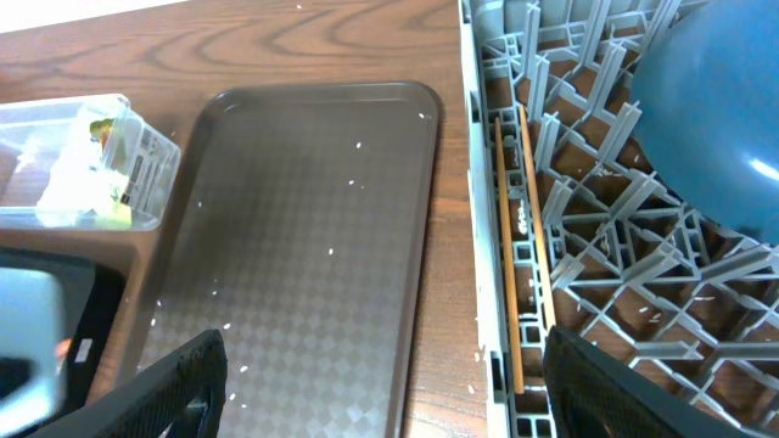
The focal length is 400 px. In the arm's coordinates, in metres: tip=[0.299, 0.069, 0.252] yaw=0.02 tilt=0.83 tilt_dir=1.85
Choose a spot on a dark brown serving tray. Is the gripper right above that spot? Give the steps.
Dark brown serving tray: pixel (287, 259)
Spot straight below the gripper: (470, 366)
Gap right in the picture: about -0.175 m
Gap up in the picture: about 0.102 m
Picture right, in the arm's axes = (cos(yaw), sin(yaw)) = (cos(0.02), sin(0.02)) = (1.000, 0.020)
Picture up, in the arm's axes = (-sin(yaw), cos(yaw)) = (-0.020, 1.000)
Move = gap right * picture right + gap up * picture up = -0.175 * (1.000, 0.020) + 0.102 * (-0.020, 1.000) = (-0.177, 0.098) m
New position = tip + move = (0.299, 0.069) + (-0.177, 0.098) = (0.122, 0.167) m
Length of the move = sqrt((-0.177)^2 + 0.098^2) = 0.202 m
Lined up (within 0.02 m)? 0.202 >= 0.02, so no
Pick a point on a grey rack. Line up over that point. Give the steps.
Grey rack: pixel (666, 286)
Spot straight below the gripper: (470, 366)
Gap right in the picture: about 0.155 m
Gap up in the picture: about 0.059 m
Picture right, in the arm's axes = (cos(yaw), sin(yaw)) = (cos(0.02), sin(0.02)) = (1.000, 0.020)
Picture up, in the arm's axes = (-sin(yaw), cos(yaw)) = (-0.020, 1.000)
Move = gap right * picture right + gap up * picture up = 0.155 * (1.000, 0.020) + 0.059 * (-0.020, 1.000) = (0.154, 0.062) m
New position = tip + move = (0.299, 0.069) + (0.154, 0.062) = (0.453, 0.131) m
Length of the move = sqrt(0.154^2 + 0.062^2) = 0.166 m
Lined up to begin with (within 0.02 m)? 0.166 >= 0.02, so no
